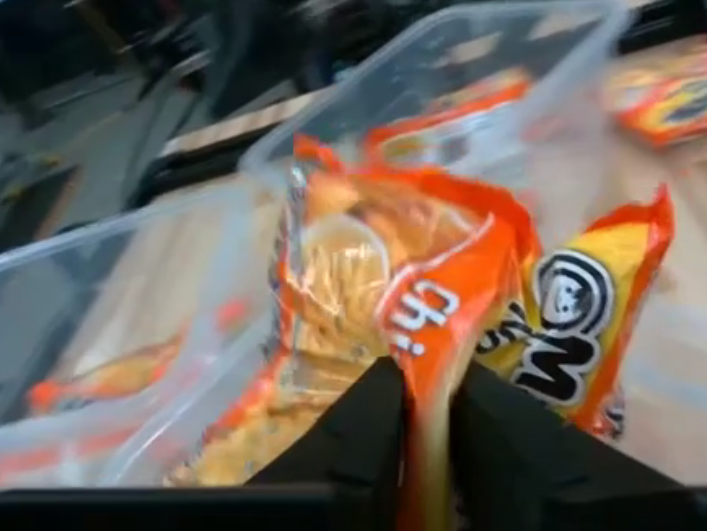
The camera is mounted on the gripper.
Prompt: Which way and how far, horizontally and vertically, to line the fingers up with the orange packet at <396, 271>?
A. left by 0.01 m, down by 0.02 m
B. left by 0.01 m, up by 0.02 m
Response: B

